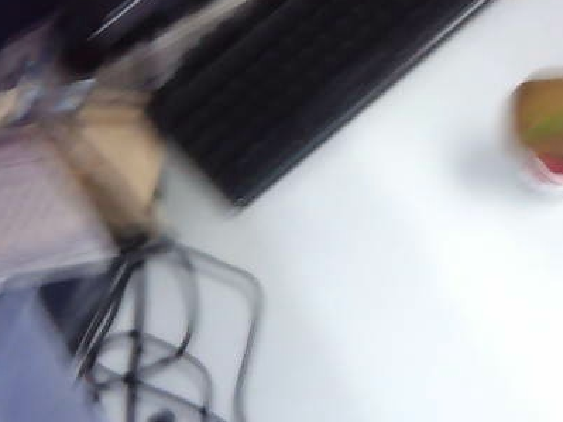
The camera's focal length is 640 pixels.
What's the range from the camera to pixel (x=144, y=191)? I need it in centimeters.
The depth is 48.5 centimetres.
Please report the distance between the lens and pixel (x=559, y=196). I need it in centimeters.
47.0 centimetres from the camera.
What's the depth of pixel (x=342, y=243) in this frame? I need it in centimeters.
Approximately 50.2 centimetres.
how far between pixel (x=144, y=191) and pixel (x=178, y=115)
I need it in centimeters.
About 9.2 centimetres.
Where along the depth axis is pixel (x=178, y=115), counting from the camera? I need it in centimeters.
I'd estimate 54.8 centimetres.
Tell me whether pixel (x=337, y=268) is closer to the camera than pixel (x=127, y=52). Return a boolean.
True
